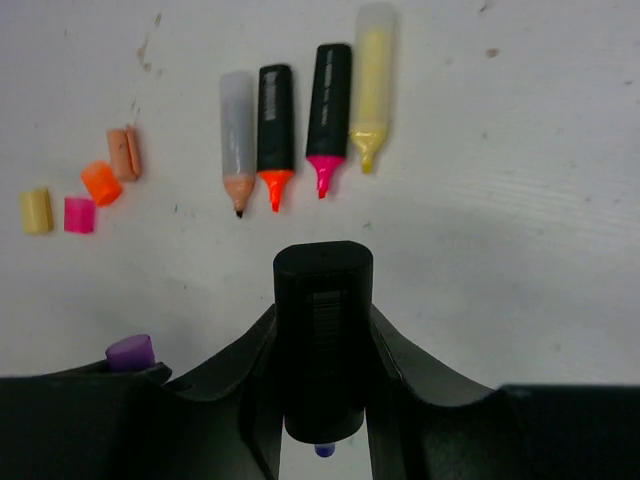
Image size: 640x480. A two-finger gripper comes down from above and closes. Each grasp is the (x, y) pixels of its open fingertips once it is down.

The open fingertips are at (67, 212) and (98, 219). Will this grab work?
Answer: Yes

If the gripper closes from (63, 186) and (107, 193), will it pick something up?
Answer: No

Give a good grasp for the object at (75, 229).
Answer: [[61, 209], [105, 219]]

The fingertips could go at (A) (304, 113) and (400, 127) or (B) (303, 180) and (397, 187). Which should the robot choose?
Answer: A

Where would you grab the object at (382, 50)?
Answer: [[306, 111], [399, 110]]

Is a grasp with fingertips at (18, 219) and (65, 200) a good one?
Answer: Yes

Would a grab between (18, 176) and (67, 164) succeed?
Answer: No

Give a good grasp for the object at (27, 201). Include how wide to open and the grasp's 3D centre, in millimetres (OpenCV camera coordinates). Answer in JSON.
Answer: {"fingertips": [[35, 238], [48, 184]], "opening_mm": 55, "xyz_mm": [-269, -32, 365]}

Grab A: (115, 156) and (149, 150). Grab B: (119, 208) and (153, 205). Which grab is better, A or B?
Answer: A

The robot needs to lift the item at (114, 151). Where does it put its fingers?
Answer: [[108, 154], [157, 150]]

